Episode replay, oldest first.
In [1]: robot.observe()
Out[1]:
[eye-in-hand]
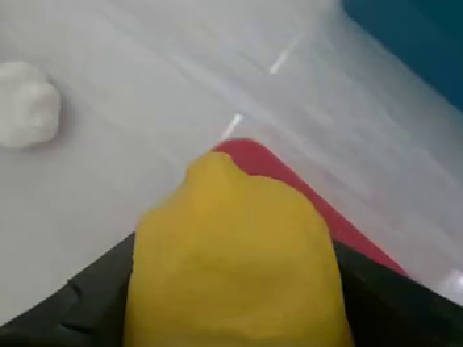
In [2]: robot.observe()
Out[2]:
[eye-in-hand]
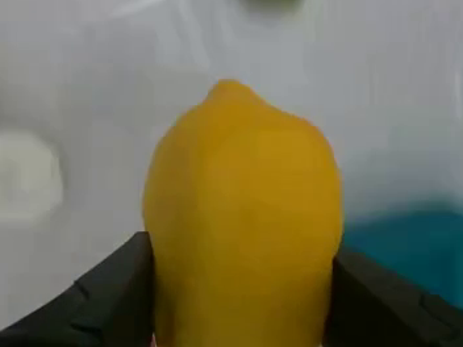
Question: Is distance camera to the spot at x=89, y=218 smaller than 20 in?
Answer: yes

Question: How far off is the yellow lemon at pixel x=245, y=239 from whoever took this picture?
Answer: about 3.3 in

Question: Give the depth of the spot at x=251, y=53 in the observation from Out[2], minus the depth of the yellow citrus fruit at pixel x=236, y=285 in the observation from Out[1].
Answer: 7.7 in

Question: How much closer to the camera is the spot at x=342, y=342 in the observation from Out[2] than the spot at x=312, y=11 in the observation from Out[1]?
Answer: 7.3 in

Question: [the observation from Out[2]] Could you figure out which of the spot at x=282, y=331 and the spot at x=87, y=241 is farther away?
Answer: the spot at x=87, y=241

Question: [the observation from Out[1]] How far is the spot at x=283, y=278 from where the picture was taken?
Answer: about 3.0 in

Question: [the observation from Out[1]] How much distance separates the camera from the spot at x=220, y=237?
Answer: about 3.1 in

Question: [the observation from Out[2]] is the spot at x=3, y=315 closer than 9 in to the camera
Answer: no

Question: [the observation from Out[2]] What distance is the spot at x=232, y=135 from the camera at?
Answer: about 3.4 in

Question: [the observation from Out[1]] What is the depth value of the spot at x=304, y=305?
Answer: about 3.0 in

